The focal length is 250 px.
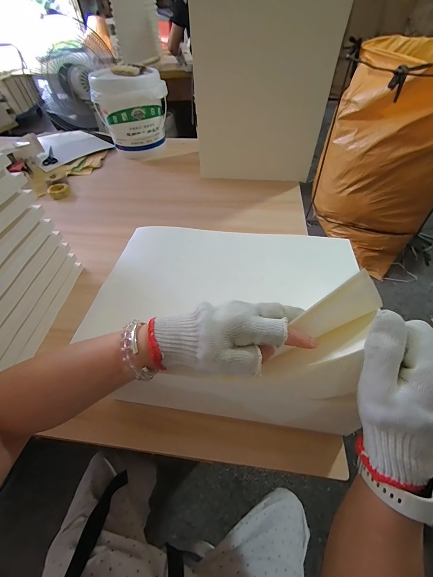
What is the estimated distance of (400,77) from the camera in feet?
3.35

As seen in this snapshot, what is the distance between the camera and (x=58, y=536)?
496 mm

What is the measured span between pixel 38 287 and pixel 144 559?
20.57 inches

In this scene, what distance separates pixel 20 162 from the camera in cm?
85.9

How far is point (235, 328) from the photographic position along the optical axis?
23.0 cm

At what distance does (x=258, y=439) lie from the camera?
392 millimetres

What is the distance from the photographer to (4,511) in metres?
0.86

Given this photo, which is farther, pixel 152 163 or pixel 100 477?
pixel 152 163

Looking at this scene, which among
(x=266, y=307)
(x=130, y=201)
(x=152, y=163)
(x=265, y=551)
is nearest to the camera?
(x=266, y=307)

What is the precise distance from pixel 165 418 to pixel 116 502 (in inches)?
12.91

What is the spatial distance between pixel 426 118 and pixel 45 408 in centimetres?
173.1

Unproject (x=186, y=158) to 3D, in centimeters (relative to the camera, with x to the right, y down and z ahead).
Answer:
(-13.0, -57.0, 107.7)

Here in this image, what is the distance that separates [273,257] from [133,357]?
0.919 ft

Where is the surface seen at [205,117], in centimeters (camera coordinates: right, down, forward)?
(-3.2, -51.7, 74.4)

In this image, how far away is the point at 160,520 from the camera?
916 mm

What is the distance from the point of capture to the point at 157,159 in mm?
1017

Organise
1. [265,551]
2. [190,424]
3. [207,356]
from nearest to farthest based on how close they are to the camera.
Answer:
[207,356] < [190,424] < [265,551]

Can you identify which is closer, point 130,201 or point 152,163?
point 130,201

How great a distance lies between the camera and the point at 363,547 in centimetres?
22.3

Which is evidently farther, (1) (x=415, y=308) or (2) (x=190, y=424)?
(1) (x=415, y=308)

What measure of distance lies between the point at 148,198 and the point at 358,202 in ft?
4.11

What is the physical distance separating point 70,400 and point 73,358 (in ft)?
0.14

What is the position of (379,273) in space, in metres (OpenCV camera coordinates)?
(1.009, -0.090, 1.523)
